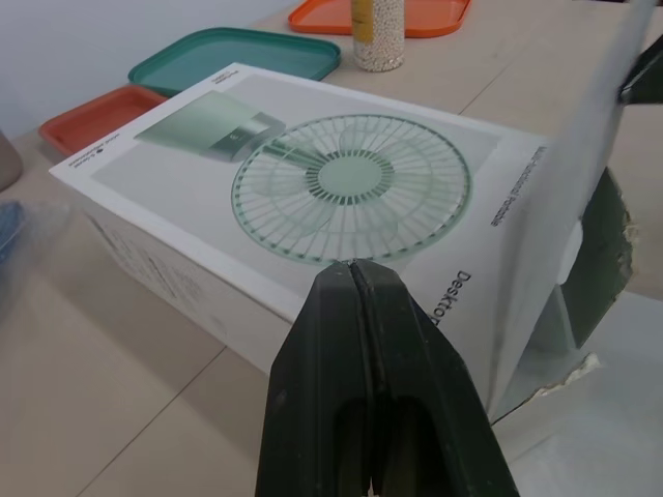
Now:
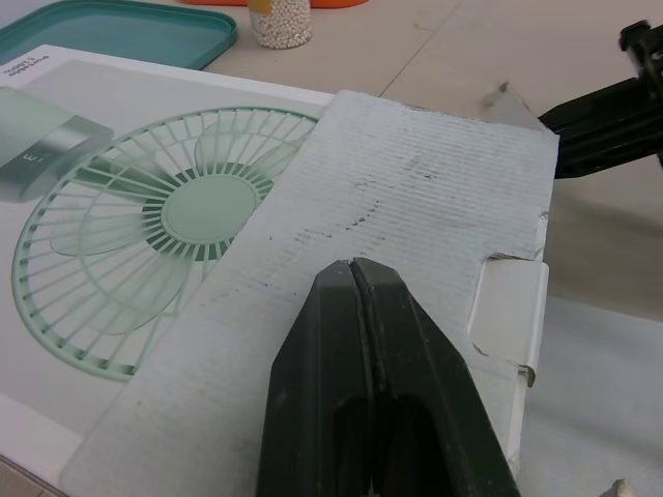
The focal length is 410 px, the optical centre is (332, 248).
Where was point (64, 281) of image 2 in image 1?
[261, 207]
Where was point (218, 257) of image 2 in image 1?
[353, 204]
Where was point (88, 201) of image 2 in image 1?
[272, 165]
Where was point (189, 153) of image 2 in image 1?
[335, 142]
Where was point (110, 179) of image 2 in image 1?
[284, 154]
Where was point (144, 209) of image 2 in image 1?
[307, 173]
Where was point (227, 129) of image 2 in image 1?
[361, 129]
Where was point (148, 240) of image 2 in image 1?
[310, 191]
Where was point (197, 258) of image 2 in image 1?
[340, 203]
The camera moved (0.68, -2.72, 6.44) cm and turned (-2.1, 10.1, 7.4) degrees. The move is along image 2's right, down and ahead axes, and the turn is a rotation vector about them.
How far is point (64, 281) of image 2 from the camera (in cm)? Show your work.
In image 1: (261, 207)
Lens distortion: small
With the camera's turn undone = (261, 207) rotated by (2.1, -10.1, -7.4) degrees = (177, 204)
Parallax in x = 177 - 64 = 113 px
Pixels from centre = 177 - 332 = -155 px
Depth = (focal length * move right - pixels from centre * move ahead) / parallax = (410 * 0.68 - (-155) * 6.44) / 113 = (278.8 - (-998.2)) / 113 = 1277 / 113 = 11.3 cm
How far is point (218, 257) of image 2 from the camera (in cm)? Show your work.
In image 1: (353, 204)
Lens distortion: small
With the camera's turn undone = (353, 204) rotated by (2.1, -10.1, -7.4) degrees = (274, 191)
Parallax in y = 191 - 257 = -66 px
Pixels from centre = 191 - 248 = -57 px
Depth = (focal length * move down - pixels from centre * move ahead) / parallax = (410 * (-2.72) - (-57) * 6.44) / (-66) = (-1115.2 - (-367.08)) / (-66) = -748.12 / (-66) = 11.3 cm
